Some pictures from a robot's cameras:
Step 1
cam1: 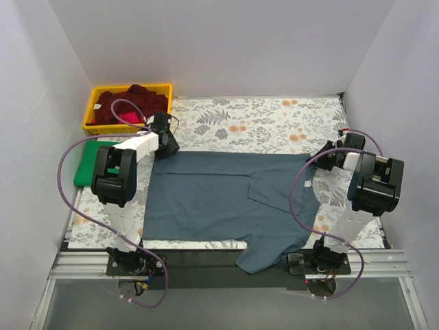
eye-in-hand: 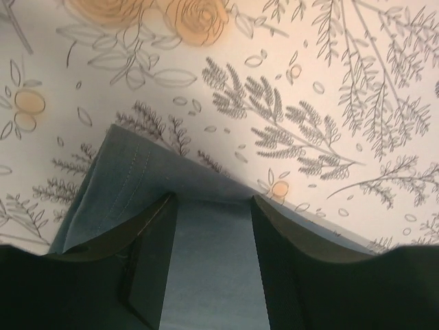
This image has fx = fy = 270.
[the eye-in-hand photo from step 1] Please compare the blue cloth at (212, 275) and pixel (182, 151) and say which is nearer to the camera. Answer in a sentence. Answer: That's pixel (182, 151).
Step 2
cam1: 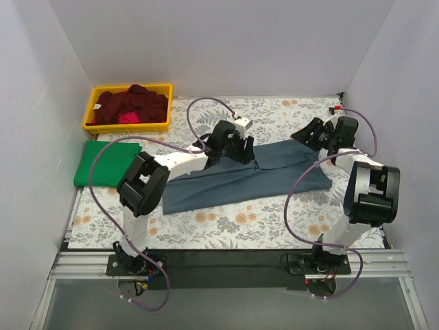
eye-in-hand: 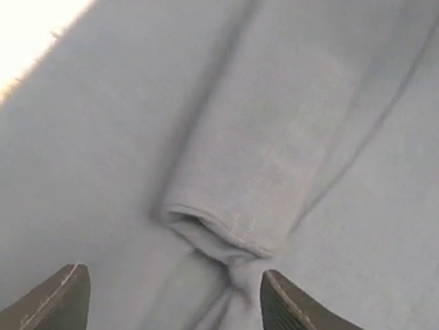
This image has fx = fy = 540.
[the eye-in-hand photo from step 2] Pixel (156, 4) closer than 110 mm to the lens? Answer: nope
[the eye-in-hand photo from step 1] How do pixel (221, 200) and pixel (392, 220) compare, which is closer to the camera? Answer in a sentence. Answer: It looks like pixel (221, 200) is nearer.
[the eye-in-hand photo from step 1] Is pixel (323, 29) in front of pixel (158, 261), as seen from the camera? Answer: nope
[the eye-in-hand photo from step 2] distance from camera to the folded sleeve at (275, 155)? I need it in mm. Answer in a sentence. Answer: It's roughly 256 mm from the lens.
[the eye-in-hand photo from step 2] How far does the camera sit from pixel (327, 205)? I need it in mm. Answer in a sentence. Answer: It's 266 mm away.
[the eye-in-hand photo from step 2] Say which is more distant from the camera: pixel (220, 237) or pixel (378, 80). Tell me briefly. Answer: pixel (378, 80)
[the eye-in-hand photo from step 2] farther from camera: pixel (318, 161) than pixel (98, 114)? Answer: yep
